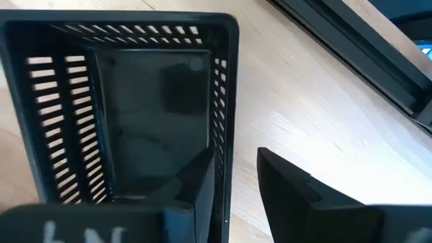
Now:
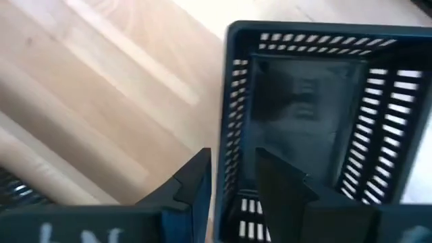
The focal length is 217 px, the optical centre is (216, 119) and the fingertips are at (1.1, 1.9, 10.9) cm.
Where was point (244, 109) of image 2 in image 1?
[93, 109]
